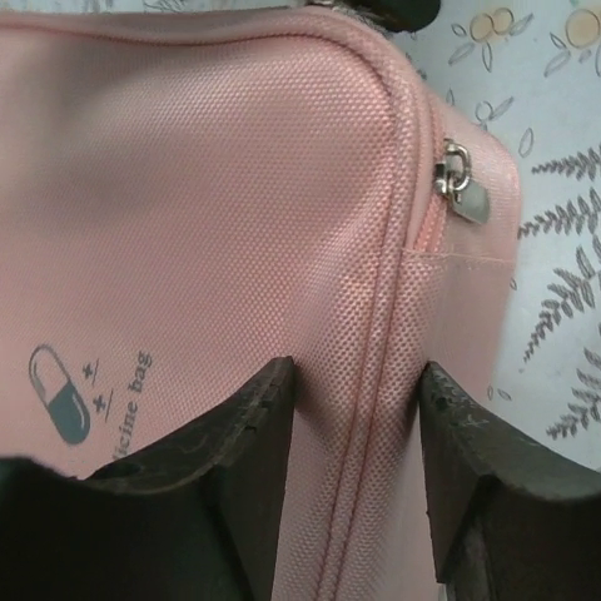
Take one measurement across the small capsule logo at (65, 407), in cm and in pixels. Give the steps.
True span: about 3.9 cm
Opposite edges: (34, 349), (83, 440)
Span in the image = sqrt((83 - 34)^2 + (440 - 349)^2) = 103 px
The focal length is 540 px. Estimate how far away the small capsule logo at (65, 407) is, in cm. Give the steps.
Distance = focal length * true span / span in the image = 540 * 3.9 / 103 = 20.4 cm
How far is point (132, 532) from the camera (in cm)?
4.9
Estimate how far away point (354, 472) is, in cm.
12.9
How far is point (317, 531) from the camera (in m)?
0.133
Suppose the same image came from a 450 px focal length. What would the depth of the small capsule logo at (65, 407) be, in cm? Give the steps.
Distance = focal length * true span / span in the image = 450 * 3.9 / 103 = 17.0 cm
